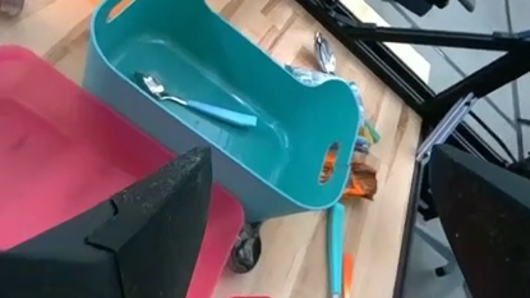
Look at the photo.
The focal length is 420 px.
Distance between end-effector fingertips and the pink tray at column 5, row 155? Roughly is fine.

350 mm

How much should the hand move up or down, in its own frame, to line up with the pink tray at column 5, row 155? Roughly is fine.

down 117 mm

